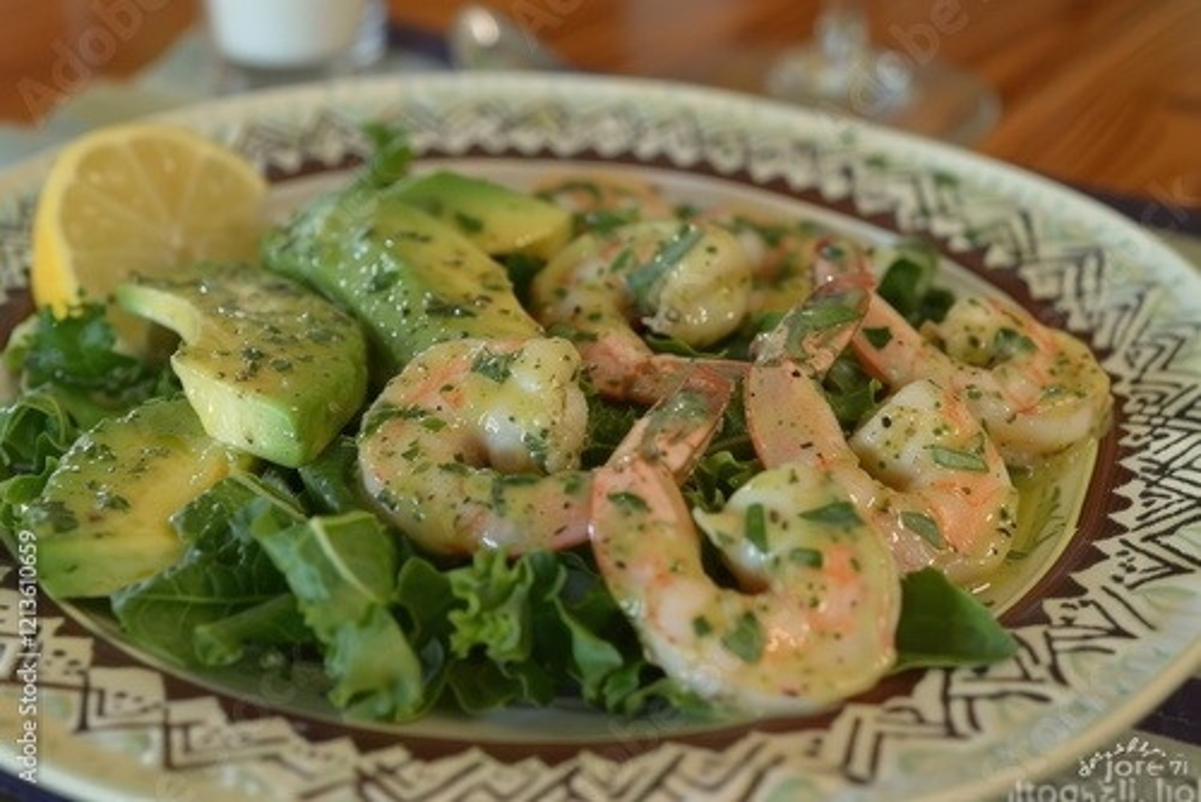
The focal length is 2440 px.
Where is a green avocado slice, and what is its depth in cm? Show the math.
Location: (258, 356)
Edge pixels: (135, 277), (347, 421)
Size in the image = sqrt((347 - 135)**2 + (421 - 277)**2) = 256 px
Physical size ~ 4.7 cm
Distance from the camera = focal length * physical size / size in the image = 2440 * 4.7 / 256 = 44.8 cm
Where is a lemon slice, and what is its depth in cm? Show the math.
Location: (140, 214)
Edge pixels: (32, 265), (253, 166)
Size in the image = sqrt((253 - 32)**2 + (265 - 166)**2) = 242 px
Physical size ~ 5.3 cm
Distance from the camera = focal length * physical size / size in the image = 2440 * 5.3 / 242 = 53.4 cm
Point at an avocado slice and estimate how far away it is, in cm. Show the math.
Location: (397, 274)
Edge pixels: (277, 229), (536, 334)
Size in the image = sqrt((536 - 277)**2 + (334 - 229)**2) = 279 px
Physical size ~ 5.5 cm
Distance from the camera = focal length * physical size / size in the image = 2440 * 5.5 / 279 = 48.1 cm
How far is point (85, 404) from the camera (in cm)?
48.4
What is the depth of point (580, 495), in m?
0.409
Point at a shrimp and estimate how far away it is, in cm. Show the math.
Location: (774, 565)
Edge pixels: (594, 483), (887, 668)
Size in the image = sqrt((887 - 594)**2 + (668 - 483)**2) = 347 px
Physical size ~ 5.6 cm
Distance from the camera = focal length * physical size / size in the image = 2440 * 5.6 / 347 = 39.4 cm
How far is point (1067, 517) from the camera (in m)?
0.452
